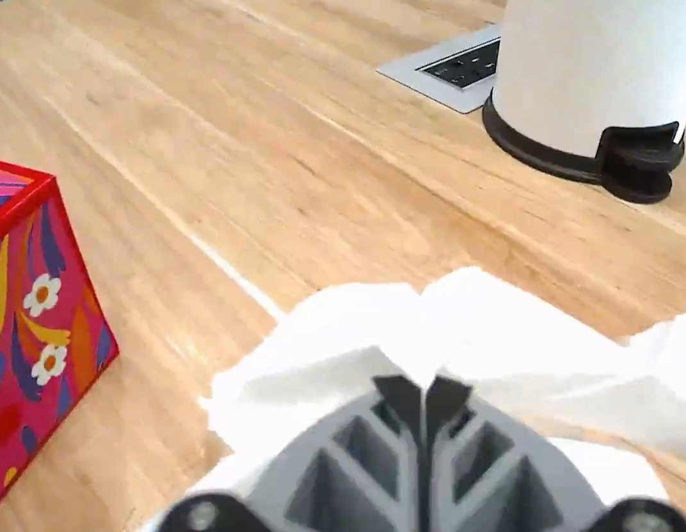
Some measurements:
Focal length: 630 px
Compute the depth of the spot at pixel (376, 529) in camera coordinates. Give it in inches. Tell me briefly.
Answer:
The distance between the lens and the spot at pixel (376, 529) is 3.2 inches.
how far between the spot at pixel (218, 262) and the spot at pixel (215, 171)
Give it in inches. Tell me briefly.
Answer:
The distance from the spot at pixel (218, 262) to the spot at pixel (215, 171) is 4.1 inches.
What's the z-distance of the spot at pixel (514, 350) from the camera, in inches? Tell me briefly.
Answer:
The spot at pixel (514, 350) appears at a camera distance of 4.3 inches.
